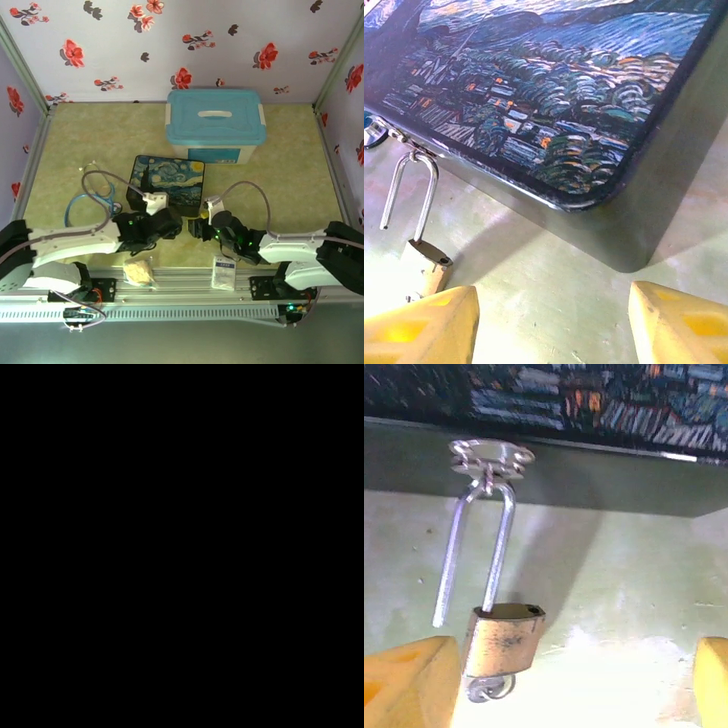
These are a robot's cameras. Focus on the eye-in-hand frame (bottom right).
The end effector points straight at the padlock at (503, 638) after shifting 3 centimetres to the left and 5 centimetres down.
The gripper's remaining advance to be level with the padlock at (503, 638) is 4 centimetres.
